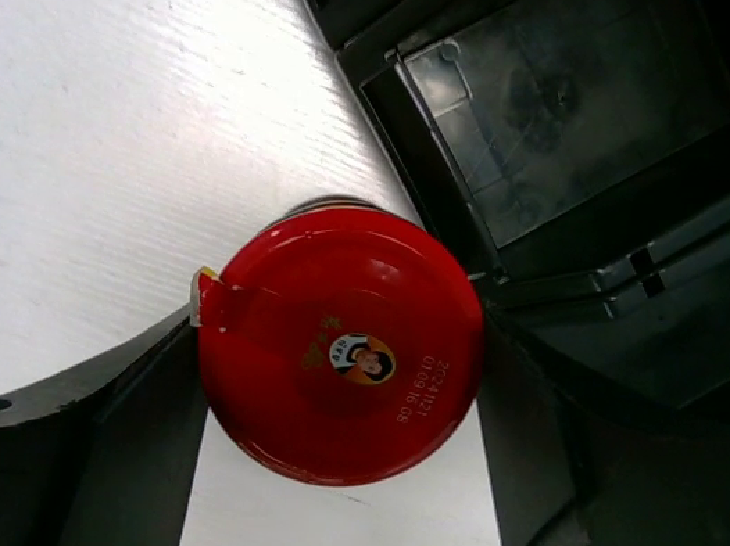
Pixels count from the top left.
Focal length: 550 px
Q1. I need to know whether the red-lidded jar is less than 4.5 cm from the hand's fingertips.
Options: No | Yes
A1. Yes

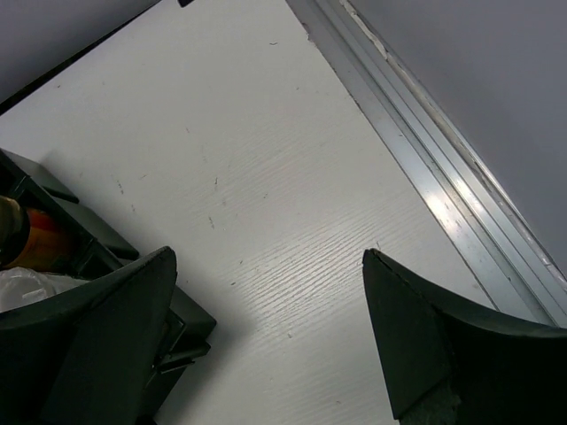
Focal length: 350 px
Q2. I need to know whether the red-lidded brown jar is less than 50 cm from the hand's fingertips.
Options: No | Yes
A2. Yes

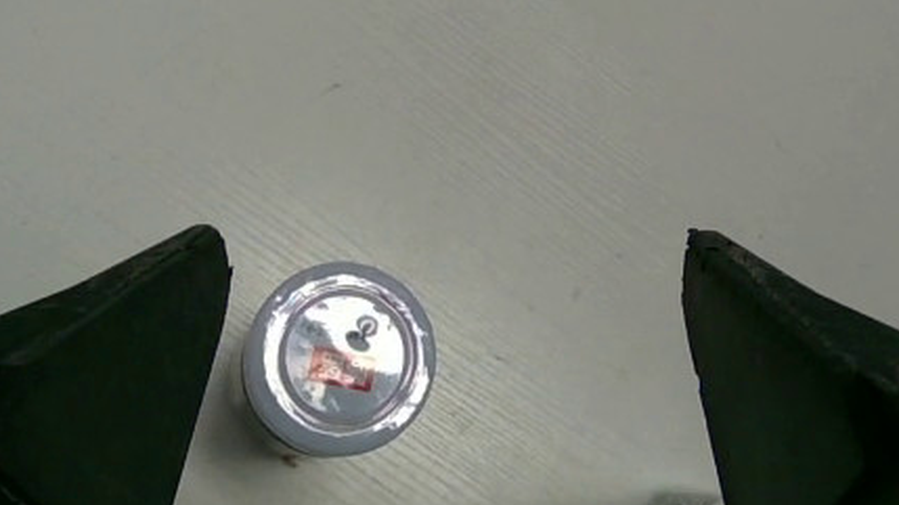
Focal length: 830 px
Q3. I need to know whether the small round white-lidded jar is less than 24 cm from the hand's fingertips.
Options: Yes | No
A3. Yes

